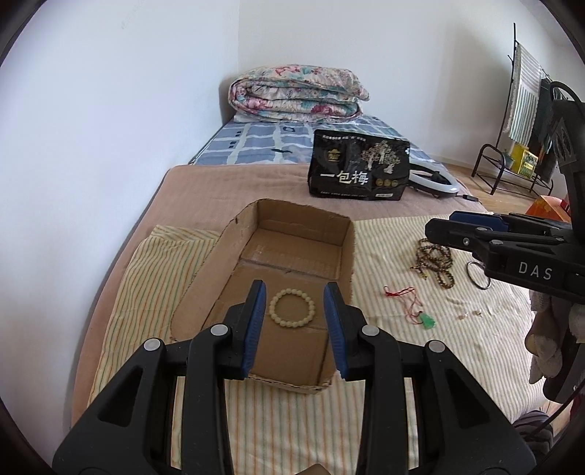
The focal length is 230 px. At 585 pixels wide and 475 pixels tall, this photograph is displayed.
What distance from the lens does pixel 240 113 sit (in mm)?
1046

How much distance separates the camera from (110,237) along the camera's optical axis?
32.3 centimetres

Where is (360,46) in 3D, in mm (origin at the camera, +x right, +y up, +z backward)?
(480, 1317, -1156)

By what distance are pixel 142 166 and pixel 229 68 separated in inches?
39.93

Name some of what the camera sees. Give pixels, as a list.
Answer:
- box [348,249]

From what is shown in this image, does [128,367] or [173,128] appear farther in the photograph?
[173,128]

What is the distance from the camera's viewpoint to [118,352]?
200mm

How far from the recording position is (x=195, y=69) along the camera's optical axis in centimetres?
61.5

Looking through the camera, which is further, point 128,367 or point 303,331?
point 303,331

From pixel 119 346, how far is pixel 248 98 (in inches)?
44.65

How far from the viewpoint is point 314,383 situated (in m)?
0.21

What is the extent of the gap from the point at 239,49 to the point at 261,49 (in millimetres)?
158

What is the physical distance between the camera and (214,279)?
27.6 cm

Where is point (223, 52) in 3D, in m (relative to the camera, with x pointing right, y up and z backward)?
(-0.372, 0.943, -0.877)

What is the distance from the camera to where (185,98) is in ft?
1.96

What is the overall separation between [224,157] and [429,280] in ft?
2.20

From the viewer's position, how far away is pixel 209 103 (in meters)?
0.83

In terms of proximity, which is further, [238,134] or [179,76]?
[238,134]
